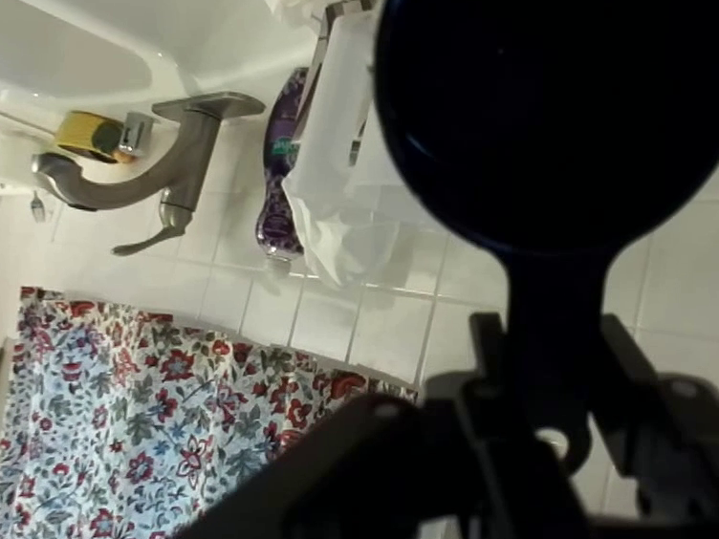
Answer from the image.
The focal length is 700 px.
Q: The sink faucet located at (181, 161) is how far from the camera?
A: I'd say 0.974 m.
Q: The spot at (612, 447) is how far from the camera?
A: I'd say 0.141 m.
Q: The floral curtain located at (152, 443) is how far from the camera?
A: I'd say 0.929 m.
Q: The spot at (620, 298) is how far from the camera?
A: I'd say 0.583 m.
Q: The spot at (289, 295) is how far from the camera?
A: I'd say 0.904 m.
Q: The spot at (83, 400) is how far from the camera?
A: I'd say 1.097 m.
